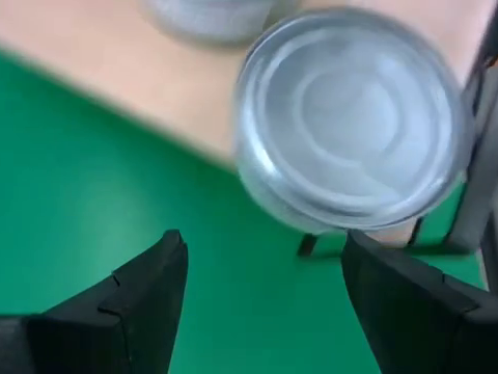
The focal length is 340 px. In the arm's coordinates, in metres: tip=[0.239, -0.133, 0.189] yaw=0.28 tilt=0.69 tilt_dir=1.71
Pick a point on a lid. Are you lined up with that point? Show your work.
Lid: pixel (352, 114)
Where the gripper would land, going straight down: (221, 284)
Gap right in the image ≈ 0.034 m
Gap up in the image ≈ 0.050 m
Image right, in the arm's axes = (cos(yaw), sin(yaw)) = (cos(0.28), sin(0.28)) = (0.961, 0.276)
Image up, in the arm's axes = (-sin(yaw), cos(yaw)) = (-0.276, 0.961)
Move = gap right · image right + gap up · image up = 0.034 · (0.961, 0.276) + 0.050 · (-0.276, 0.961) = (0.019, 0.057) m
New position = tip + move = (0.239, -0.133) + (0.019, 0.057) = (0.258, -0.076) m
Distance to move = √(0.019² + 0.057²) = 0.060 m
Lined up (within 0.02 m)? 0.060 ≥ 0.02, so no
